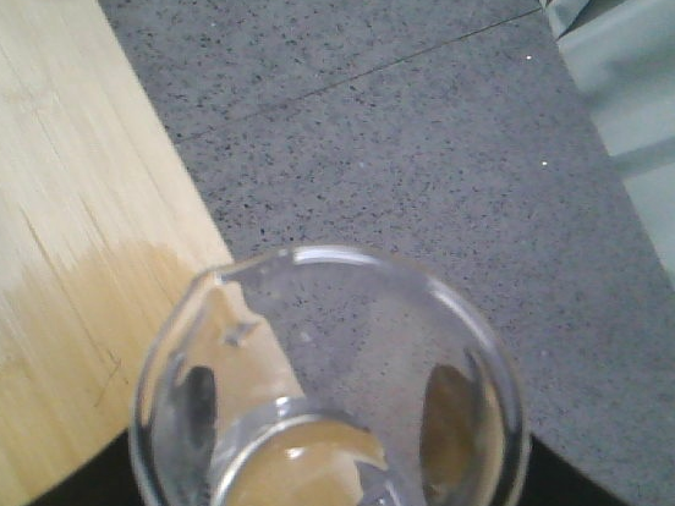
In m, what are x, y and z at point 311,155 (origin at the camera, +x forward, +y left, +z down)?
(0.340, 0.015, -0.055)

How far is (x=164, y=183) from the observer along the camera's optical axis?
273 millimetres

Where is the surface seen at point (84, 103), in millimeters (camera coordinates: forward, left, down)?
(262, 111, -66)

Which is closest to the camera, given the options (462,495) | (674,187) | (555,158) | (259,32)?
(462,495)

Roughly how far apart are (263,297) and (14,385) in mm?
119

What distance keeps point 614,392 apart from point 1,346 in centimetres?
39.3

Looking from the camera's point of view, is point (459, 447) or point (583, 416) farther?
point (583, 416)

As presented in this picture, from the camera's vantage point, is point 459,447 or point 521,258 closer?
point 459,447

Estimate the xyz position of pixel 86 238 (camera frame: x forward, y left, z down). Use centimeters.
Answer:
(25.2, 10.6, -0.6)

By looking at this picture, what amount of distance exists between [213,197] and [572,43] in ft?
1.075

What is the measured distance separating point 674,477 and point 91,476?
19.31 inches

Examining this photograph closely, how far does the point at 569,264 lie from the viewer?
438 millimetres

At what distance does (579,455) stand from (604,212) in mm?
185

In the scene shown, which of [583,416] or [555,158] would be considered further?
[555,158]

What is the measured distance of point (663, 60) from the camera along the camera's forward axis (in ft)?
1.445

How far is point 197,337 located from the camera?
0.124 m

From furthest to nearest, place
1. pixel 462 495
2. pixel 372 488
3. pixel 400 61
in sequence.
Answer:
pixel 400 61
pixel 372 488
pixel 462 495

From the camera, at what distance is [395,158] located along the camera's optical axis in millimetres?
372

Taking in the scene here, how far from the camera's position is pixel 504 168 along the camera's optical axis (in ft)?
1.385

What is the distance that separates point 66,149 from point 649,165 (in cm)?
44.2

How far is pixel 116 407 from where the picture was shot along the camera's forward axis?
0.245 m

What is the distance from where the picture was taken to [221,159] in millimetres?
310

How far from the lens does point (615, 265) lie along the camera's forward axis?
1.530 feet
